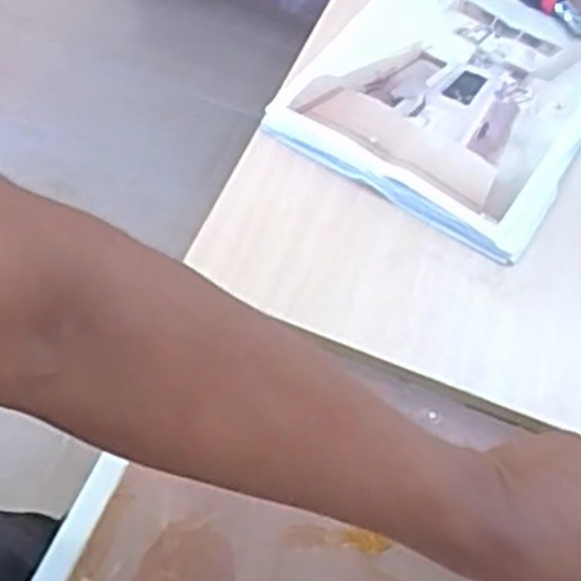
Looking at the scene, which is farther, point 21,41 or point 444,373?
point 21,41

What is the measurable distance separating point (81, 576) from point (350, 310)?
0.231m

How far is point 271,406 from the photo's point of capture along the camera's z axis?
0.377 meters

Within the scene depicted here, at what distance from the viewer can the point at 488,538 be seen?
0.435 metres

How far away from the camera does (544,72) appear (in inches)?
26.79

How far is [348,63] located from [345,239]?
0.519 ft

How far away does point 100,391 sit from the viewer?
34.6cm

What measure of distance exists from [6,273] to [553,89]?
1.690 ft

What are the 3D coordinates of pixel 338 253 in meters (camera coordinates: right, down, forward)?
(0.034, -0.026, 0.615)

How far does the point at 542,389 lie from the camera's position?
57.2cm

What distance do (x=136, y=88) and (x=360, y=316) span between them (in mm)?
1259

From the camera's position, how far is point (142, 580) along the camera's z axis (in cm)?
53.2

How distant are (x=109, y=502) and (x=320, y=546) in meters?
0.131

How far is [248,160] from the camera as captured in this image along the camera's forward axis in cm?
65.9

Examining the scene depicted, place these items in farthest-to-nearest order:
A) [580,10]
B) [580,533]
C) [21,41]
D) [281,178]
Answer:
[21,41] > [580,10] > [281,178] > [580,533]

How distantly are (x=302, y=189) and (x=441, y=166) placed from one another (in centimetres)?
10.4

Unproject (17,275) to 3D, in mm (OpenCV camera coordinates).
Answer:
(-89, -5, 288)

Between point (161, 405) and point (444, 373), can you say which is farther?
point (444, 373)

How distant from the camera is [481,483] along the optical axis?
434 millimetres

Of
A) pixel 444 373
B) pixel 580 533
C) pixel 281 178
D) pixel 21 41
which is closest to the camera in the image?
pixel 580 533

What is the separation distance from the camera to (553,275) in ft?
2.009

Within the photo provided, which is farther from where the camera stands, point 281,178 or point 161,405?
point 281,178

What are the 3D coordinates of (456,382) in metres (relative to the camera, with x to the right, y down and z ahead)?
(0.108, 0.059, 0.573)
